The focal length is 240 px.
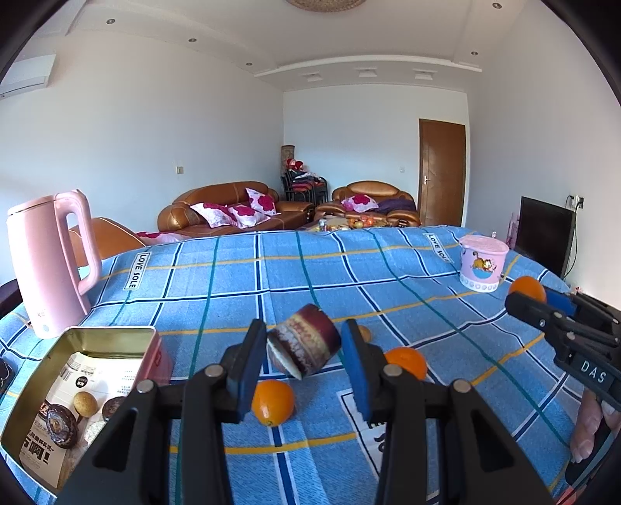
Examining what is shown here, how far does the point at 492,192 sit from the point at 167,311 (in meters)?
4.08

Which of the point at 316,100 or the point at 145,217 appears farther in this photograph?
the point at 316,100

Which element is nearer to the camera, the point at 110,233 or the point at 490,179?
the point at 110,233

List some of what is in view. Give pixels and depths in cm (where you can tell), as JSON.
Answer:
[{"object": "dark red cut fruit", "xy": [306, 343], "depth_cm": 11.2}, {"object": "pink kettle", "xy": [50, 264]}, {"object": "blue checked tablecloth", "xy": [240, 279], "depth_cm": 37.1}, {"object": "open tin", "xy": [115, 334], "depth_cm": 19.3}]

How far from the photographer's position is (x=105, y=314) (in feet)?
0.92

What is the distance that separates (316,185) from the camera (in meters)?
3.93

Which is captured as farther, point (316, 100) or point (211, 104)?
point (316, 100)

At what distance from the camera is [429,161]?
11.471 feet

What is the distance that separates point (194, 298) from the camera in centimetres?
33.2

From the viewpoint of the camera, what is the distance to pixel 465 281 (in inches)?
14.56

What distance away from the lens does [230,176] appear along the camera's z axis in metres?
3.17

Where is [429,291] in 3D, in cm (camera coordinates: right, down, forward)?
(20.5, 4.2, 34.6)

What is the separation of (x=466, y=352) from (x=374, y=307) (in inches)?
5.64

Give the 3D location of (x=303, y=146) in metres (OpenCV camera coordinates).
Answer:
(-0.008, -2.328, 4.219)

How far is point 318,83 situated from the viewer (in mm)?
3510

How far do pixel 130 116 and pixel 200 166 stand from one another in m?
1.20

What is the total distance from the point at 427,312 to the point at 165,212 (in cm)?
256.4

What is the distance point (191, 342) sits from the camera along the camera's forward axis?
0.25m
